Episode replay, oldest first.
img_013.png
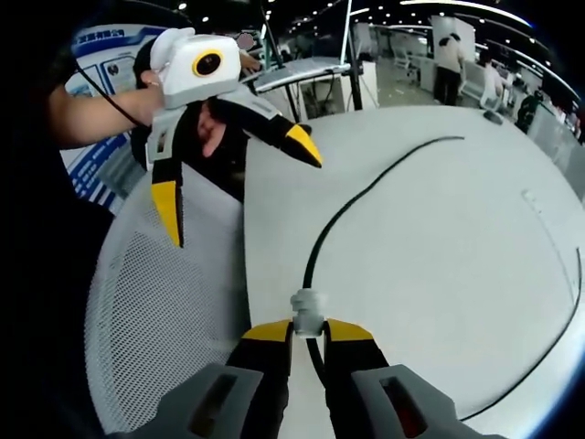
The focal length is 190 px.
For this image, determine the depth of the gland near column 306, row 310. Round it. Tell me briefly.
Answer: Around 4 inches.
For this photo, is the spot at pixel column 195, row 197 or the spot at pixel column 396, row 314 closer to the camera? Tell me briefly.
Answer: That's the spot at pixel column 396, row 314.
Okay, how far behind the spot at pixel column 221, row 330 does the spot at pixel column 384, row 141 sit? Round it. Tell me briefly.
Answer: The spot at pixel column 384, row 141 is 6 inches farther back.
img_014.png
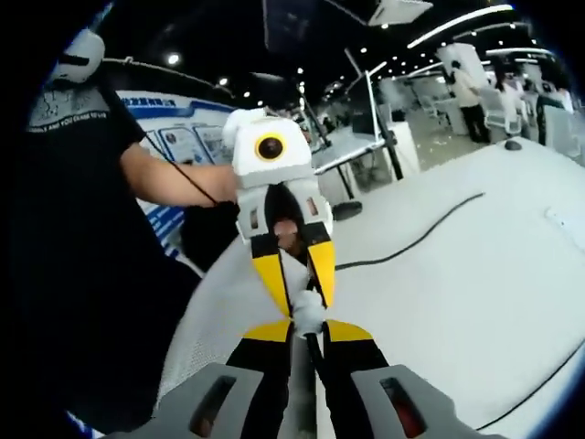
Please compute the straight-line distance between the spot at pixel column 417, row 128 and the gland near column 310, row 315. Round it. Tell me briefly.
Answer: approx 208 inches
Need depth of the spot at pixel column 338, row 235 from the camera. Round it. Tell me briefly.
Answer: Around 20 inches.
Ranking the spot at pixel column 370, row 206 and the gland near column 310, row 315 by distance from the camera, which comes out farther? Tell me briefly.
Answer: I'd go with the spot at pixel column 370, row 206.
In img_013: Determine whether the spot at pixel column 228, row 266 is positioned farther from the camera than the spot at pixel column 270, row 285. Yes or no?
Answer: yes
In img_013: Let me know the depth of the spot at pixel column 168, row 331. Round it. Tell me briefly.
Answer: I'd say 6 inches.
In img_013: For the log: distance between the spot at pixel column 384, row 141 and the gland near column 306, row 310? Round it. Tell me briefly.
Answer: They're about 16 inches apart.
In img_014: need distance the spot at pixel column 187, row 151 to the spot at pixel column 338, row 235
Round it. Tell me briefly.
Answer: It's about 78 inches.
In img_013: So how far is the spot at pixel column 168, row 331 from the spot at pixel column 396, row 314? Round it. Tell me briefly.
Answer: I get 10 inches.
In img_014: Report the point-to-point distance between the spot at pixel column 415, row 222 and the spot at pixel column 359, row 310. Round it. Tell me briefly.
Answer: ~10 inches
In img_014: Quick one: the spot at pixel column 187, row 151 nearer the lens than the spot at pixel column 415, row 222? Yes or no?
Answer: no
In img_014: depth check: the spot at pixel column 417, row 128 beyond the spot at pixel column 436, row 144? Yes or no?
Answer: yes
